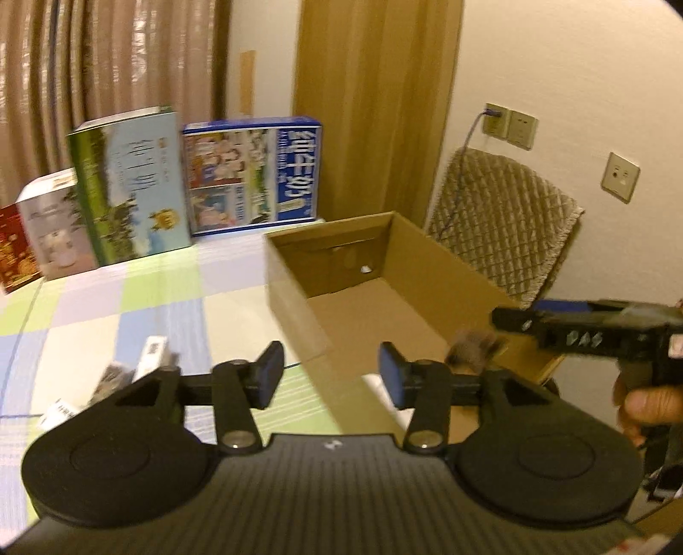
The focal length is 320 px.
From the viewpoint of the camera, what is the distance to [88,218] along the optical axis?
448mm

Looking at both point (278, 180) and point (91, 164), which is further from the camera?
point (278, 180)

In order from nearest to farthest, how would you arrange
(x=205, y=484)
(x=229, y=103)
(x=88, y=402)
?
(x=205, y=484) → (x=88, y=402) → (x=229, y=103)

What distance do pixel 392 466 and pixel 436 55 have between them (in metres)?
0.98

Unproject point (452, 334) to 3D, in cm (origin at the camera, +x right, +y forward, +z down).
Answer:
(17.4, 43.9, 9.3)

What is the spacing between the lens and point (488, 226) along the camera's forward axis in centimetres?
77.5

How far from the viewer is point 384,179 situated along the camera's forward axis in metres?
0.89

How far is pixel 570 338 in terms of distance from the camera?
0.15 metres

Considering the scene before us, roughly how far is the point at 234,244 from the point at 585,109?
0.85 m

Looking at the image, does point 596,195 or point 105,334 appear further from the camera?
point 596,195

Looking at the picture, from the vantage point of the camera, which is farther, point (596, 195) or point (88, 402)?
point (596, 195)

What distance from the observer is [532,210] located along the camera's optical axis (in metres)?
0.65

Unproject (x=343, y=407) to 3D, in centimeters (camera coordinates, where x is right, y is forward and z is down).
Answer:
(1.0, 29.8, 13.5)

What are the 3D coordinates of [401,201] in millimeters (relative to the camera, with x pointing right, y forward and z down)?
(214, 979, -222)

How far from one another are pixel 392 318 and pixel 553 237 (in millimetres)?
454

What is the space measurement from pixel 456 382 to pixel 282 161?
0.60 meters

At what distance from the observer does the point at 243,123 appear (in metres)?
0.55

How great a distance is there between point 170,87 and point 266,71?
27.35 inches

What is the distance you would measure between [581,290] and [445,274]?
1.660ft

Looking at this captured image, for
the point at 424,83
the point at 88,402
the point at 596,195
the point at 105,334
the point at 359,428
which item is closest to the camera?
the point at 359,428

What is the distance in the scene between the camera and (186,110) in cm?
120.6

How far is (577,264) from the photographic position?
0.62m

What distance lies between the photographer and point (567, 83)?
502 millimetres
